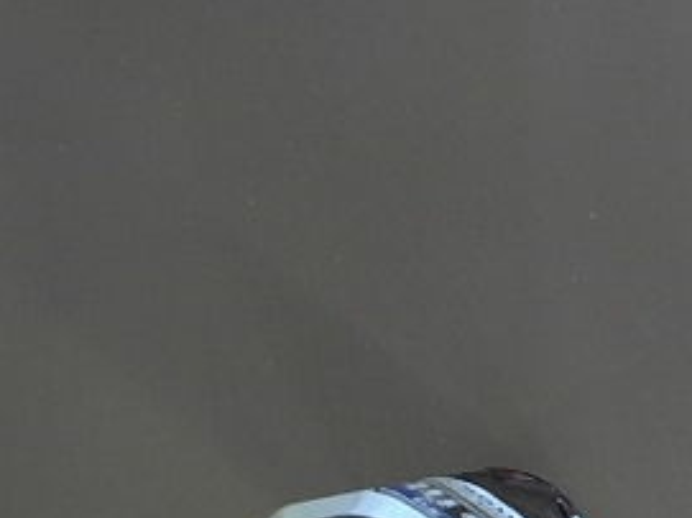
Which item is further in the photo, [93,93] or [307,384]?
[93,93]

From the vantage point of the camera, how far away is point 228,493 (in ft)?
1.390

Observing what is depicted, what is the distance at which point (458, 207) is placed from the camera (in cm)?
41.5

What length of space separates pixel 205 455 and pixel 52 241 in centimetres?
10.4

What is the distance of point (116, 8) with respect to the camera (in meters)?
0.469

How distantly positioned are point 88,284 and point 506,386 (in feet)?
0.539

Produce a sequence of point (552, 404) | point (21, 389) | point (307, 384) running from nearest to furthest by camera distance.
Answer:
point (552, 404), point (307, 384), point (21, 389)

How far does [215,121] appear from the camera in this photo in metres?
0.449

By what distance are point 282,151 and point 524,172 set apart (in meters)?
0.091

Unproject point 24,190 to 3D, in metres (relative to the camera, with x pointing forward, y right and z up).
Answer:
(0.469, -0.123, 0.026)

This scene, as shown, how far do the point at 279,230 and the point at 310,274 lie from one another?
0.067ft

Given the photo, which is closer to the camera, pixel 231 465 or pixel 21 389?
pixel 231 465

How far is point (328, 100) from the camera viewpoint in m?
0.436

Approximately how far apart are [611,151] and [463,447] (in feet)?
0.374

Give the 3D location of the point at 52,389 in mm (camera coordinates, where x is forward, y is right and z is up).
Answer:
(452, -109, -49)

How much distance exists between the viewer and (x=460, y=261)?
1.351ft

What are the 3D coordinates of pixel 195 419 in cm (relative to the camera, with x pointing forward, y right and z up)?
(43.2, -5.4, -5.8)

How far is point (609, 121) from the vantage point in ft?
1.325

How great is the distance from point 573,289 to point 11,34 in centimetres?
24.5

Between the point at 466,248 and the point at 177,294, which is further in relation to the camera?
the point at 177,294

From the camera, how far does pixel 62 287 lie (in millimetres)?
457

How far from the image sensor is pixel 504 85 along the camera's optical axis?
417 mm

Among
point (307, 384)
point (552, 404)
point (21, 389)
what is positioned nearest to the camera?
point (552, 404)
